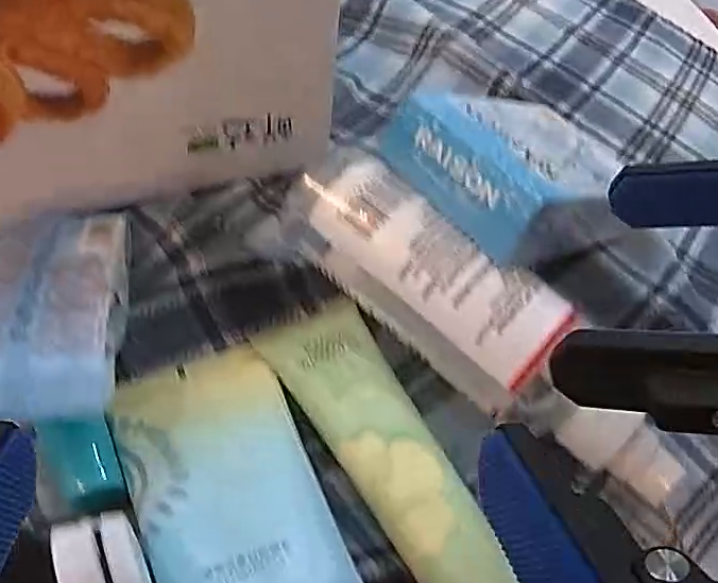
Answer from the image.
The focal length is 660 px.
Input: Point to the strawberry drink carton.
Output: I can't find the strawberry drink carton in this picture.
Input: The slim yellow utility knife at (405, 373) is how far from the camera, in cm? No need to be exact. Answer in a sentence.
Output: I don't see a slim yellow utility knife.
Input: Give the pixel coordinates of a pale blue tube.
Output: (248, 545)
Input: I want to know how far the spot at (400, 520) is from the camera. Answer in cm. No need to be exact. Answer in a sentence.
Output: The z-distance from the camera to the spot at (400, 520) is 15 cm.
